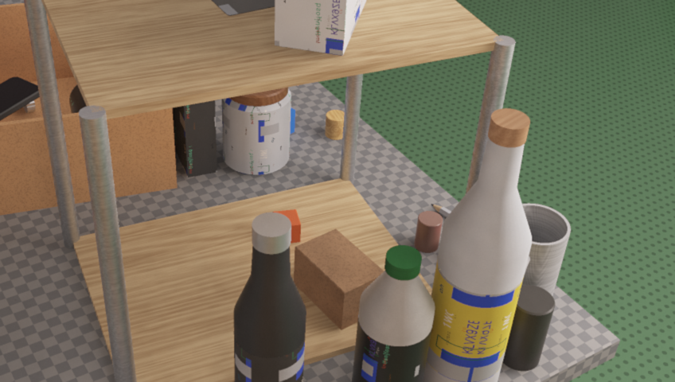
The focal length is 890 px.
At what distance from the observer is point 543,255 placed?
2.908 ft

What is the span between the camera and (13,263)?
96.9 centimetres

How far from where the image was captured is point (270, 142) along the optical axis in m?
1.090

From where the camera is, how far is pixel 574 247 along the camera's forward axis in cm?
232.0

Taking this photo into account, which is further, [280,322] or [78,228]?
[78,228]

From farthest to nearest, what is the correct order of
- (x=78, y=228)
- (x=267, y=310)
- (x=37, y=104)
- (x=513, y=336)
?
(x=37, y=104) → (x=78, y=228) → (x=513, y=336) → (x=267, y=310)

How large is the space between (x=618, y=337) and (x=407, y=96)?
3.665 ft

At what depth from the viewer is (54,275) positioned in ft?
3.139

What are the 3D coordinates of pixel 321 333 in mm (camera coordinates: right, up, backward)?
(-16, -144, -901)

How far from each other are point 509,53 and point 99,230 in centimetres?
35.7

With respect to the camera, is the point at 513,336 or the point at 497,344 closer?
the point at 497,344

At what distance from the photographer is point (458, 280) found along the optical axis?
754 millimetres

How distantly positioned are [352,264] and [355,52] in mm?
271

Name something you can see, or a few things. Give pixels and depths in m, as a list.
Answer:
- jar [257,131]: 1.075 m
- bottle [481,263]: 0.733 m
- cylinder [334,124]: 1.181 m

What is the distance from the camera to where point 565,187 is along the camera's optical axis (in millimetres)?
2530

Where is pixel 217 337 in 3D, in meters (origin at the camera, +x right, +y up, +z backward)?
(-0.119, -0.146, -0.888)

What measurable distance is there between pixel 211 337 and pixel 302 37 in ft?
1.116

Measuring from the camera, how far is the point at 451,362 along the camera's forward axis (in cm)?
80.8
